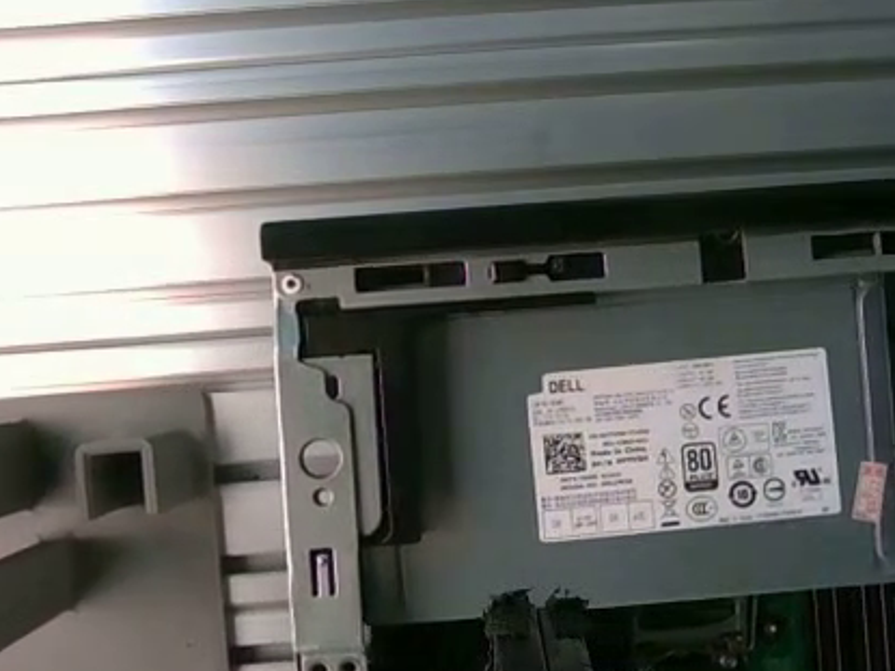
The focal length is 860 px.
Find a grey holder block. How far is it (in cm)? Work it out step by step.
Position in the image: (158, 473)
Opposite edges: (76, 483), (206, 467)
Apparent size = sqrt((206 - 76)**2 + (483 - 467)**2) = 131 px
Real size ~ 5.5 cm
Distance = focal length * real size / apparent size = 860 * 5.5 / 131 = 36.1 cm
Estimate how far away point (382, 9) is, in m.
0.38
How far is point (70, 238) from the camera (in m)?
0.37
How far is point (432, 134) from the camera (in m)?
0.38
